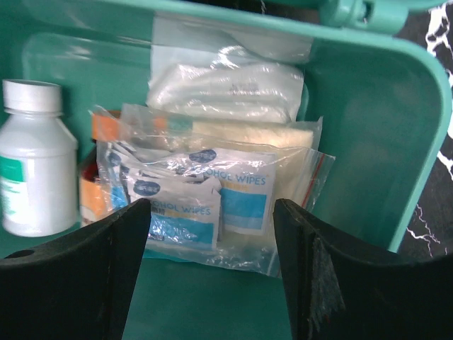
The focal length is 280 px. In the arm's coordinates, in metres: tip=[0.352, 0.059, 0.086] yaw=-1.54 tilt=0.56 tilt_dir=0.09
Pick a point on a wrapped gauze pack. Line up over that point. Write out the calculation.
Wrapped gauze pack: at (226, 85)
Going straight down, the gripper lands at: (211, 204)
Error right in the picture ≈ 0.007 m
Error up in the picture ≈ 0.061 m
Picture right, in the arm's axes = (cos(yaw), sin(yaw)) = (cos(-1.54), sin(-1.54)) = (0.031, -1.000)
Picture up, in the arm's axes = (-sin(yaw), cos(yaw)) = (1.000, 0.031)
Move = error right × picture right + error up × picture up = 0.007 × (0.031, -1.000) + 0.061 × (1.000, 0.031) = (0.061, -0.005) m
Target = tip + move = (0.352, 0.059) + (0.061, -0.005) = (0.413, 0.054) m
Length of the move = √(0.061² + (-0.005)²) = 0.061 m
Lined up to begin with (within 0.02 m)? 0.061 ≥ 0.02, so no
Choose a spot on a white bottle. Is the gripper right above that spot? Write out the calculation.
White bottle: at (32, 170)
Going straight down, the gripper lands at: (211, 204)
Error right in the picture ≈ -0.112 m
Error up in the picture ≈ 0.010 m
Picture right, in the arm's axes = (cos(yaw), sin(yaw)) = (cos(-1.54), sin(-1.54)) = (0.031, -1.000)
Picture up, in the arm's axes = (-sin(yaw), cos(yaw)) = (1.000, 0.031)
Move = error right × picture right + error up × picture up = -0.112 × (0.031, -1.000) + 0.010 × (1.000, 0.031) = (0.007, 0.112) m
Target = tip + move = (0.352, 0.059) + (0.007, 0.112) = (0.359, 0.171) m
Length of the move = √(0.007² + 0.112²) = 0.112 m
Lined up (within 0.02 m)? 0.112 ≥ 0.02, so no
